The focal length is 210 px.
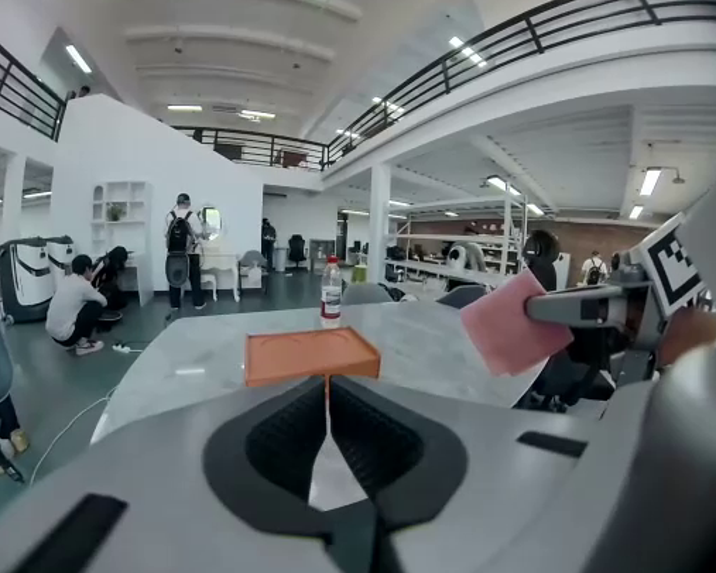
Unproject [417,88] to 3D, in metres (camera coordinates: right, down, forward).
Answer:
(0.960, -2.805, 2.352)

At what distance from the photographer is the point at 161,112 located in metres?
2.853

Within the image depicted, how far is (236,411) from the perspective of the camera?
0.065 metres

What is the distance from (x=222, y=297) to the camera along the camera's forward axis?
3.010 m

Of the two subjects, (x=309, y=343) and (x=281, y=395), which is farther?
(x=309, y=343)

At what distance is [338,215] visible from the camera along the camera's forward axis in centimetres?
565.9

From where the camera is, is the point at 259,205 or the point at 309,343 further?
the point at 259,205

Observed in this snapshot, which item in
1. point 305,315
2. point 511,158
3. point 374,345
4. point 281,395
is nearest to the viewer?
point 281,395

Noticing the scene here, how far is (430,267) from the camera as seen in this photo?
9.320 feet

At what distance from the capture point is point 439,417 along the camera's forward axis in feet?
0.232

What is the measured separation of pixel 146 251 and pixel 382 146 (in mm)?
4045

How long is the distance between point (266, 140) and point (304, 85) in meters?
1.981

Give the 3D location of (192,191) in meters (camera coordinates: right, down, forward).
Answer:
(-2.525, -1.477, 2.516)

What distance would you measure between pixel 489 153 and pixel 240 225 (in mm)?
3944

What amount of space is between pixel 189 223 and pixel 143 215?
1.069 m

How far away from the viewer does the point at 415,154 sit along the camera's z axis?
280.5 centimetres

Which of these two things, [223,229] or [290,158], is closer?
[223,229]

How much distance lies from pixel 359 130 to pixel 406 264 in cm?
306.2

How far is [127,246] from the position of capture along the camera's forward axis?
6.682 ft

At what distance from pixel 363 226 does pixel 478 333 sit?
555.8 centimetres

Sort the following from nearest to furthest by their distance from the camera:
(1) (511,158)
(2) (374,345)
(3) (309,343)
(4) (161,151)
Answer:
(3) (309,343), (2) (374,345), (4) (161,151), (1) (511,158)

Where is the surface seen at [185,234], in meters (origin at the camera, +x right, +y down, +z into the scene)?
(-2.131, -0.630, 2.095)

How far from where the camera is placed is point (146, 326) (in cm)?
168.6
